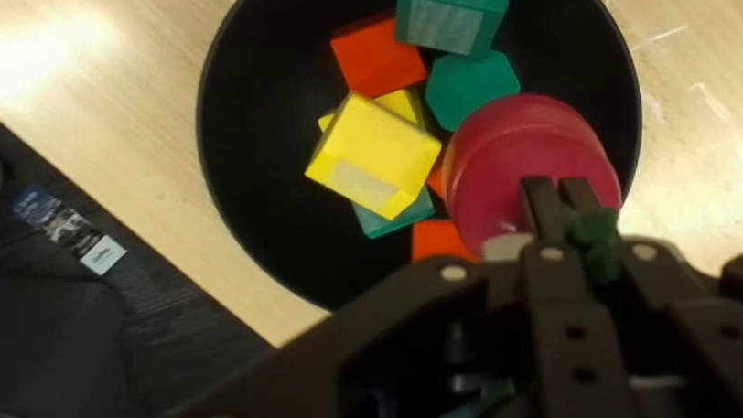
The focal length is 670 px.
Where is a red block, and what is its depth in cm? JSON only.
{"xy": [381, 64], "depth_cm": 27.4}
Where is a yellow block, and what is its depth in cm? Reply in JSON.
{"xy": [376, 153], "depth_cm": 26.9}
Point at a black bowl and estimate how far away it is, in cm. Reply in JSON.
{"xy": [271, 84], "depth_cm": 26.9}
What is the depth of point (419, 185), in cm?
27.6
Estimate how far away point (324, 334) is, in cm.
10.2
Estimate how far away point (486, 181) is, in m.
0.19
